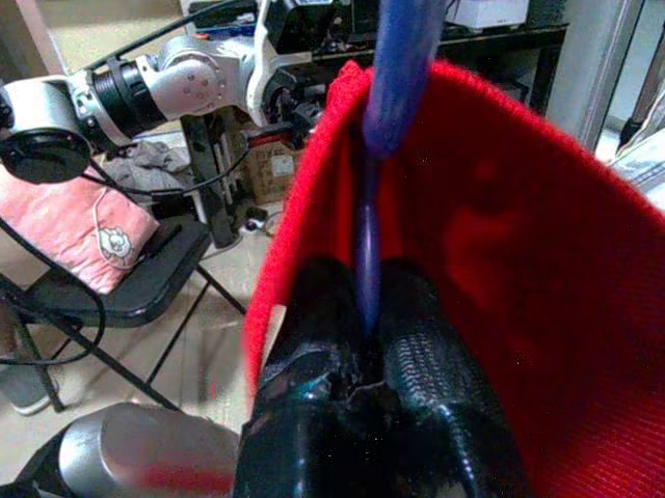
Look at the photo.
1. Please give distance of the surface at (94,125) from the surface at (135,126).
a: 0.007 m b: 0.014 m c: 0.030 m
c
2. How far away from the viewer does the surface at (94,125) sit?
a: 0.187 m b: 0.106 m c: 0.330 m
c
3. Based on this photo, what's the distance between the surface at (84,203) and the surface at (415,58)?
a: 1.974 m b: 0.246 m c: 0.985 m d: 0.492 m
c
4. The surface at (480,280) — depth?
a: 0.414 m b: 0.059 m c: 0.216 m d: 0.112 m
d
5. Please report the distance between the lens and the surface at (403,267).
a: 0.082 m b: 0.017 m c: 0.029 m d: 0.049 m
a
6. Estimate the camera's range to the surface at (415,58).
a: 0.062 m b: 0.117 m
a
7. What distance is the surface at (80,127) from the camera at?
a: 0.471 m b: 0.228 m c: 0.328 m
c
